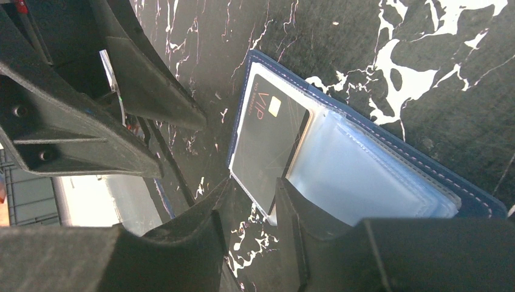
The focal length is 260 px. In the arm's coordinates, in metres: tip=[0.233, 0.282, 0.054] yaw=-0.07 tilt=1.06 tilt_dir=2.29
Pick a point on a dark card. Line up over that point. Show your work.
Dark card: at (276, 118)
Going straight down, the gripper lands at: (282, 170)
Offset right in the picture ≈ -0.006 m
Offset up in the picture ≈ 0.033 m
Picture right, in the arm's axes = (cos(yaw), sin(yaw)) = (cos(-0.07), sin(-0.07)) = (0.998, -0.070)
Picture up, in the arm's axes = (-sin(yaw), cos(yaw)) = (0.070, 0.998)
Move = offset right * picture right + offset up * picture up = -0.006 * (0.998, -0.070) + 0.033 * (0.070, 0.998) = (-0.004, 0.033) m
Goal = tip + move = (0.233, 0.282) + (-0.004, 0.033) = (0.229, 0.315) m
Length of the move = sqrt((-0.004)^2 + 0.033^2) = 0.033 m
Lined up to begin with (within 0.02 m)? 0.033 >= 0.02, so no
